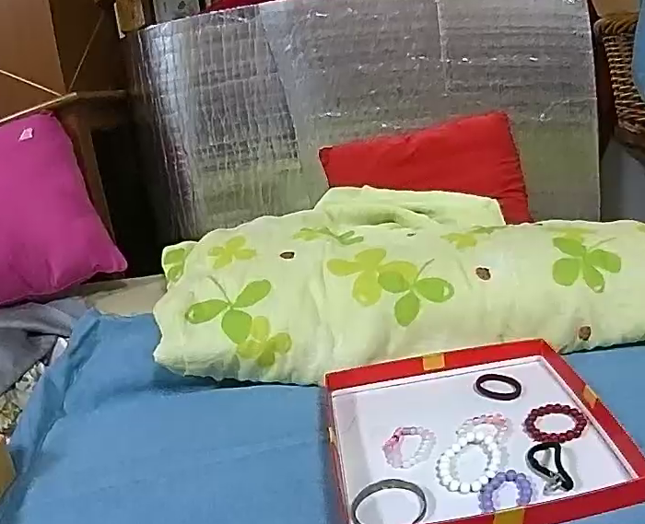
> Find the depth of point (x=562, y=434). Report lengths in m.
0.486 m or so.
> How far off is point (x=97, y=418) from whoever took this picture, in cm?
The depth is 66.0 cm.
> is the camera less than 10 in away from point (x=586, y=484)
no
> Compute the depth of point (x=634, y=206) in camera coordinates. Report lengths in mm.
It's about 1215 mm away.
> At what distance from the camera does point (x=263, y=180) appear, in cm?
About 127.0 cm.
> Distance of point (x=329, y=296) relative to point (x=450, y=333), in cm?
approx 14.9 cm
